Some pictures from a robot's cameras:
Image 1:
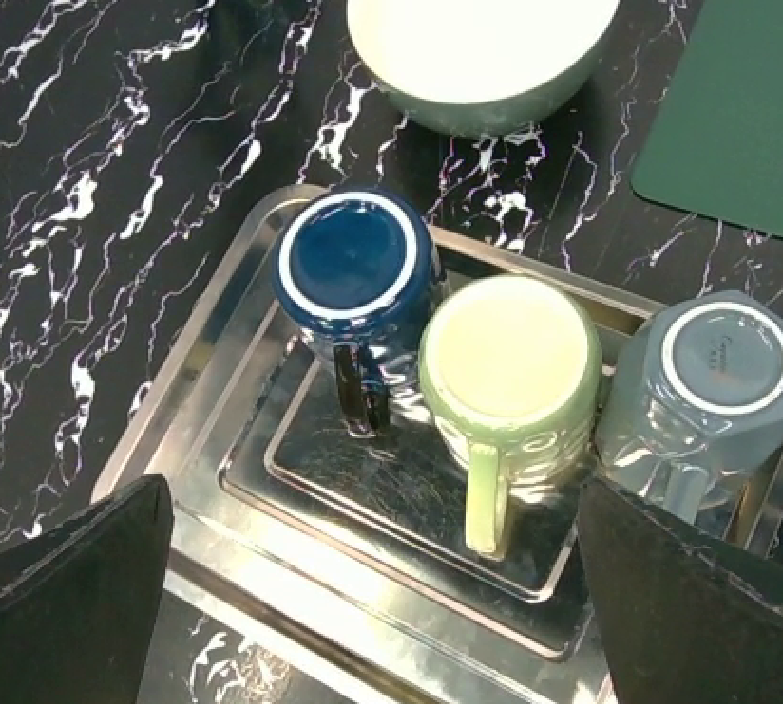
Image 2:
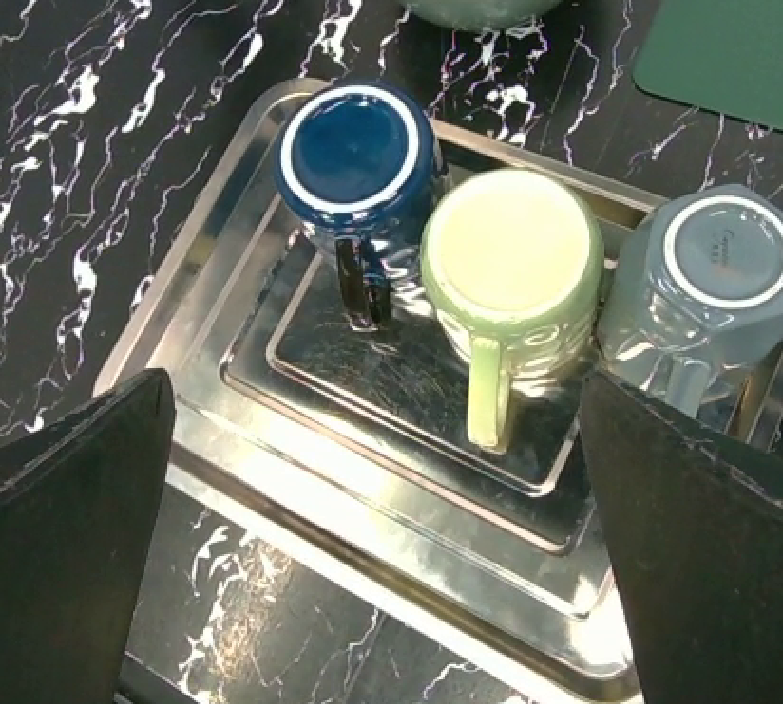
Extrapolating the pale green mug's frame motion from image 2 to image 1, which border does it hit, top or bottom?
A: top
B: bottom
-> B
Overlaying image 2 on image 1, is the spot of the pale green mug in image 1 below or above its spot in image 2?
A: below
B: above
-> A
